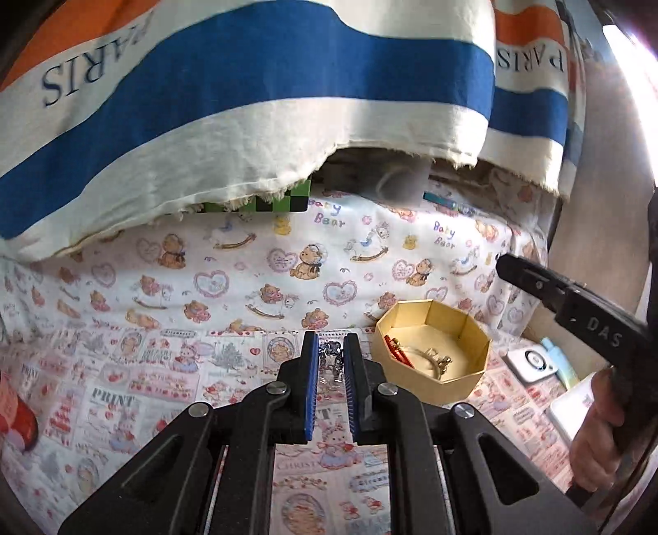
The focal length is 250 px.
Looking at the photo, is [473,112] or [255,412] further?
[473,112]

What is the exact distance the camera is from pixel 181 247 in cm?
20.1

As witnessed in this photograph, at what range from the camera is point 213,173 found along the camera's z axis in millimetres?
110

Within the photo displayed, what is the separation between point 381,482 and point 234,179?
0.214 m

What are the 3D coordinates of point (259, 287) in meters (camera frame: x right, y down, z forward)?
(-0.067, 0.013, 0.242)

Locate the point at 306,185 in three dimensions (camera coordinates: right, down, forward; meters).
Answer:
(-0.015, -0.066, 0.180)

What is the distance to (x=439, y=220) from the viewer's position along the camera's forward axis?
0.793 feet

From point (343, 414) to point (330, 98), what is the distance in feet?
0.773

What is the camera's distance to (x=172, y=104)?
86 mm

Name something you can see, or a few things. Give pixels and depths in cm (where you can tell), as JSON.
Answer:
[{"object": "red cord bracelet", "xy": [397, 351]}, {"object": "gold octagonal box", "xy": [472, 366], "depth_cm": 23.6}]

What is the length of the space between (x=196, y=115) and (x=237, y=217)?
0.368ft

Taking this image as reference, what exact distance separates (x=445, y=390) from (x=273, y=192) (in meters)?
0.200

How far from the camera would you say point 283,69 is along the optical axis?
92mm

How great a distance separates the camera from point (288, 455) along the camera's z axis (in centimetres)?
15.0

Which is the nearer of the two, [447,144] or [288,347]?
[447,144]

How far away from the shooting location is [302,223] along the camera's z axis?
0.709ft

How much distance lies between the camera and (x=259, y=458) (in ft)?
0.157

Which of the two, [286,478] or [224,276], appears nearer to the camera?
[286,478]
